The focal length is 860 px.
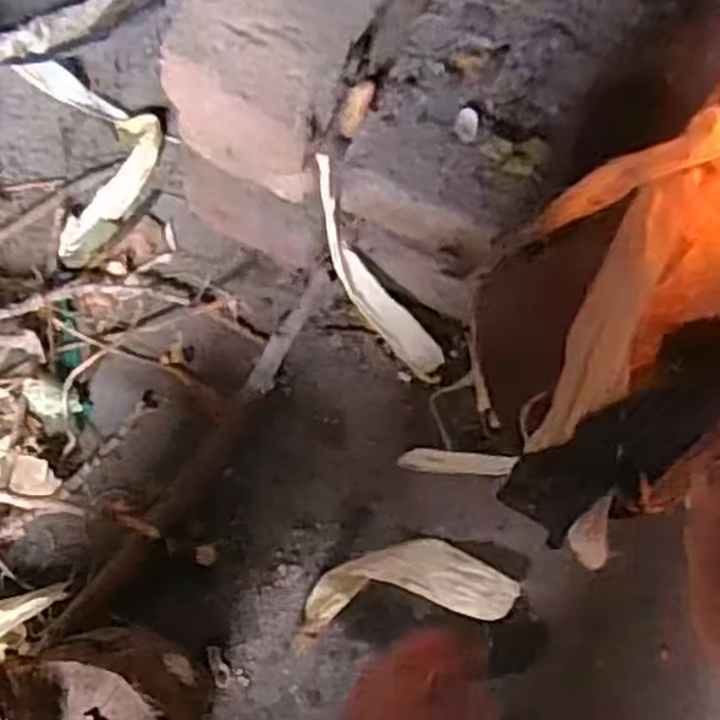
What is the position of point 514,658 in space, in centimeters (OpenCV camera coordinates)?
(11.3, 22.2, 63.4)

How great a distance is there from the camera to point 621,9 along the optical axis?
2.164 ft

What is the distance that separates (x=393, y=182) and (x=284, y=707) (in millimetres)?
369

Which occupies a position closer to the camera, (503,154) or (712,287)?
(712,287)

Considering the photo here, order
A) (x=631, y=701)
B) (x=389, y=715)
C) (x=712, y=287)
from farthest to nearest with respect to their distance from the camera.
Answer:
(x=631, y=701) > (x=712, y=287) > (x=389, y=715)

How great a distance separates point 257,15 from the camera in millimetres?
552

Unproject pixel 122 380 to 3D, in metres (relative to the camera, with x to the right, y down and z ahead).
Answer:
(-0.191, 0.017, 0.684)

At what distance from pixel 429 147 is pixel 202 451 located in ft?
0.86

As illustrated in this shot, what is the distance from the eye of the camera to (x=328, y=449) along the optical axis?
0.68m

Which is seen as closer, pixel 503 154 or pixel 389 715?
pixel 389 715

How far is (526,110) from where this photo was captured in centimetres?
62.4

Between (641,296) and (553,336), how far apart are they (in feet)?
0.15

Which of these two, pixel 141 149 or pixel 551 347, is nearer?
pixel 551 347

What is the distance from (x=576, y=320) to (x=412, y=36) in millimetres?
254

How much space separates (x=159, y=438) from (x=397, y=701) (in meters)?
0.37

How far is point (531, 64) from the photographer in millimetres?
639

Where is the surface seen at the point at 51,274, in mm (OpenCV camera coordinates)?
(-250, -67, 697)

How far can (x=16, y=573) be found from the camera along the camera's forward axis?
2.051 feet

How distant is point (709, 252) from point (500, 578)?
26.5 centimetres

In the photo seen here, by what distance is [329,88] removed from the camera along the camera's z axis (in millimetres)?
581

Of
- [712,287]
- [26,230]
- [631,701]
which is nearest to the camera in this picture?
[712,287]

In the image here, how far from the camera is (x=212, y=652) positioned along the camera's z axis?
0.61m

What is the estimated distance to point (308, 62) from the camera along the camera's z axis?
22.06 inches
